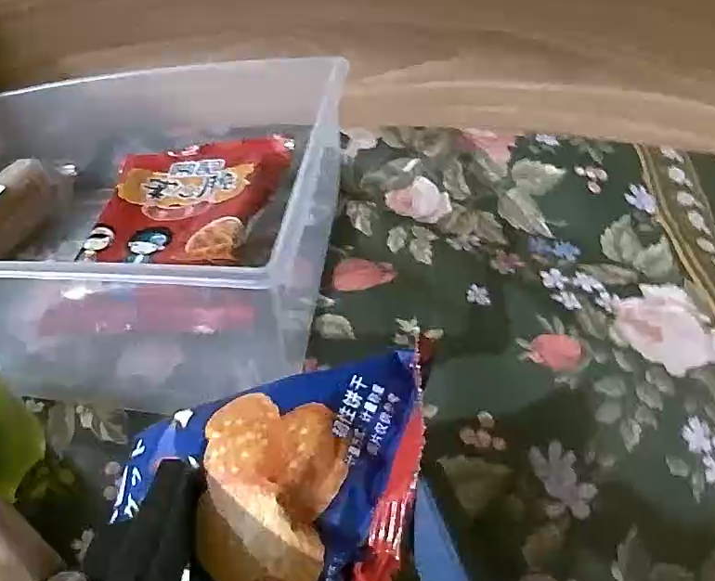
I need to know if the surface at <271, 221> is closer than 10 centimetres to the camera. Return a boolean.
false
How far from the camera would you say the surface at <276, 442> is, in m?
roughly 0.106 metres
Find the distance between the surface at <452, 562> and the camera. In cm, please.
roughly 8.3 centimetres
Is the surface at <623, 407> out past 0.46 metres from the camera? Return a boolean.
false
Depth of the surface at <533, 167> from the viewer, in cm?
roughly 29.8 centimetres
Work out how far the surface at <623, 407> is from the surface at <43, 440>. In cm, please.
roughly 20.2 centimetres
